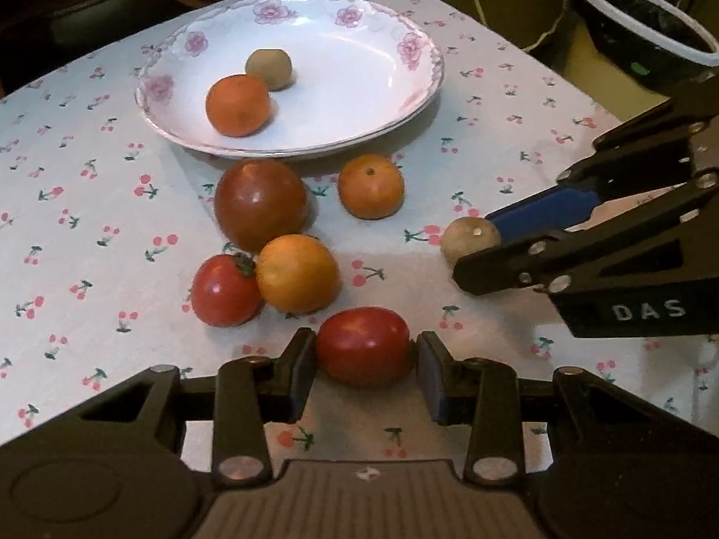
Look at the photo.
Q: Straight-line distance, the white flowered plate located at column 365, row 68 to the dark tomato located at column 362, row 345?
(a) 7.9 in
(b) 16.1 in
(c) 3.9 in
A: a
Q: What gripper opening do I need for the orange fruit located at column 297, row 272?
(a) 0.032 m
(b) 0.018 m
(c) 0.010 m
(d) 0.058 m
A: a
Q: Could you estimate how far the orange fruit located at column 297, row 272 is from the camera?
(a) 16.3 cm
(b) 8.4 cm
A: a
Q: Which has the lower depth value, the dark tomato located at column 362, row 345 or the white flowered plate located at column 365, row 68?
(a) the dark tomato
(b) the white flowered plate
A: a
